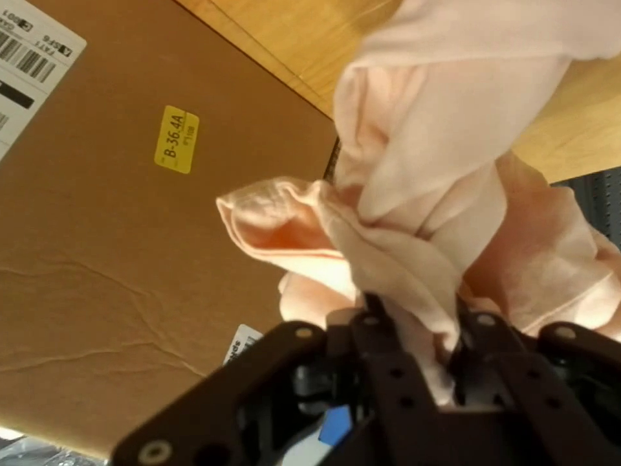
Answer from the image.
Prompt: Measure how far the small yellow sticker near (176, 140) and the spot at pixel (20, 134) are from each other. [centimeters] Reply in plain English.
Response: That's roughly 9.7 cm.

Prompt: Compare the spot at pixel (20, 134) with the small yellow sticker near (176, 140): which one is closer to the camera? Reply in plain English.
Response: The spot at pixel (20, 134), I think.

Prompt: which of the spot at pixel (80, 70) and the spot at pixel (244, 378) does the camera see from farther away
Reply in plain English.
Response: The spot at pixel (80, 70) lies farther out.

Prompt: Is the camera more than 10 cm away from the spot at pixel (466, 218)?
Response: Yes.

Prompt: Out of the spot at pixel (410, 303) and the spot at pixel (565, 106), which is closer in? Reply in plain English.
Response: The spot at pixel (410, 303) is nearer.

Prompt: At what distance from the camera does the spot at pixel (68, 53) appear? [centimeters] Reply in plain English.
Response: 31.2 cm, roughly.

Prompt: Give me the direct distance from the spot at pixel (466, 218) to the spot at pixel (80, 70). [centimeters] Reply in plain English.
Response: My estimate is 27.5 cm.

